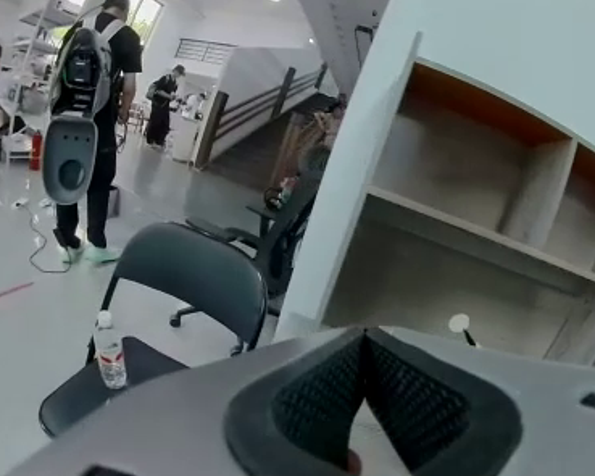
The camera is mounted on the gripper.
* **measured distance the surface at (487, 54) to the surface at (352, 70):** 4282 millimetres
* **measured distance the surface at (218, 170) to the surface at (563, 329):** 4619 millimetres
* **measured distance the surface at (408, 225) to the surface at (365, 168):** 144 millimetres
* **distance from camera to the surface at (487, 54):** 310 millimetres
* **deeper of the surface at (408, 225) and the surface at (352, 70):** the surface at (352, 70)
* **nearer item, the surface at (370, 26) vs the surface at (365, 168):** the surface at (365, 168)
